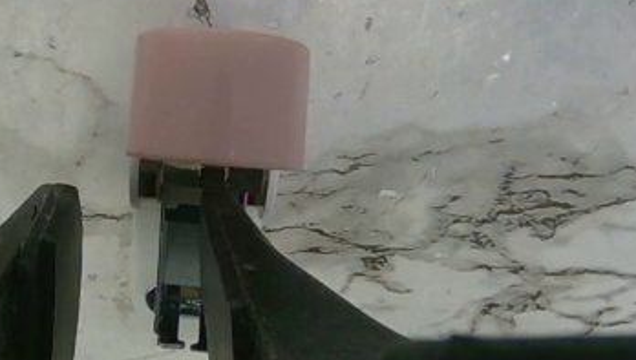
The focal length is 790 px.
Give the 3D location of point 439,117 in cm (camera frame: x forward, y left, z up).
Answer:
(17.1, -2.4, 1.3)

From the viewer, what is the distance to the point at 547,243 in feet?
0.622

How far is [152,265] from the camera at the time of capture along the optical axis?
0.182 metres

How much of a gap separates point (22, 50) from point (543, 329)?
0.446 ft

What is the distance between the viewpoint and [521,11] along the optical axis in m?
0.161

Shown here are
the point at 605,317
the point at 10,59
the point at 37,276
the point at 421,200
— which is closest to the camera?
the point at 37,276

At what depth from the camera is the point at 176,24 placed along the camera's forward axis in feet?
0.502

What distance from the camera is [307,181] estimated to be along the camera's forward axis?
0.575ft

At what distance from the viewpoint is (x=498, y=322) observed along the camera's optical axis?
0.200 meters

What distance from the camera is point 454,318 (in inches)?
7.82

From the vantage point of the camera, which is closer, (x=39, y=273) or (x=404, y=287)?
(x=39, y=273)

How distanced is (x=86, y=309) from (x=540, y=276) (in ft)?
0.344

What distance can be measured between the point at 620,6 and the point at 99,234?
4.61 inches

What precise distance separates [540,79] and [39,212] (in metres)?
0.103

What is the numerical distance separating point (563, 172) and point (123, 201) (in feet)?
0.309

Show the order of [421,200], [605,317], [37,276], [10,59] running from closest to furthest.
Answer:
[37,276] < [10,59] < [421,200] < [605,317]

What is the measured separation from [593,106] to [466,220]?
0.115 ft

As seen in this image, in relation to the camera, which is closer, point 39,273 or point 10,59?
point 39,273

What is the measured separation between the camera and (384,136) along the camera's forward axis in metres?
0.172

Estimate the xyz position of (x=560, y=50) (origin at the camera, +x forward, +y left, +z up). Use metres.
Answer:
(0.166, -0.047, 0.026)

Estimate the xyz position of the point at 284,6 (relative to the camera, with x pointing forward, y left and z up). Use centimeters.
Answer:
(15.4, 0.7, 3.4)

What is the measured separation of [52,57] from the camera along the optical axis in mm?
154
